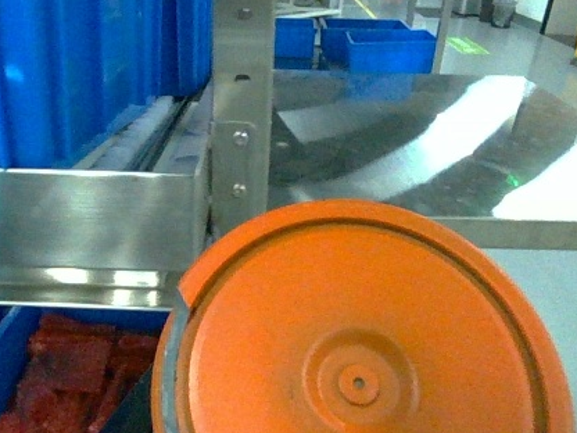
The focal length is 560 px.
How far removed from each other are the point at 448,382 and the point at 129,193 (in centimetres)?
31.0

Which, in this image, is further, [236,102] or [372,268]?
[236,102]

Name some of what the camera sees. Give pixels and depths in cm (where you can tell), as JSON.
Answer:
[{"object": "steel worktop", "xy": [451, 146]}, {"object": "orange cap", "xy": [359, 390], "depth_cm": 6.4}]

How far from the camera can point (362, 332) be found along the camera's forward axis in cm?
6.5

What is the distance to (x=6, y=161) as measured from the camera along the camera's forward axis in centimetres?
33.9

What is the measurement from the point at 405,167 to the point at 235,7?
387mm

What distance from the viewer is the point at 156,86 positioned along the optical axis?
742mm

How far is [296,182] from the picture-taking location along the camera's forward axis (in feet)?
2.227

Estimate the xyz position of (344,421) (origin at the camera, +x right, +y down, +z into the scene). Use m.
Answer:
(0.006, 0.023, 0.064)

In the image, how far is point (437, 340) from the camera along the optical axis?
0.215 ft

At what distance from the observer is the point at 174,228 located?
1.188 ft

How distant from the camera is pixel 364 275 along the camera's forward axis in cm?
6.6

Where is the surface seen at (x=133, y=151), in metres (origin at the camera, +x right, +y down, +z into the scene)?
(-0.143, -0.060, 0.509)

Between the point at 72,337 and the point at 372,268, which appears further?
the point at 72,337

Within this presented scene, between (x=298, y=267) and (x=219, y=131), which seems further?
(x=219, y=131)

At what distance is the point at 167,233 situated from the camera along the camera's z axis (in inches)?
14.28

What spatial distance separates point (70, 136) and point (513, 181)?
55.5cm
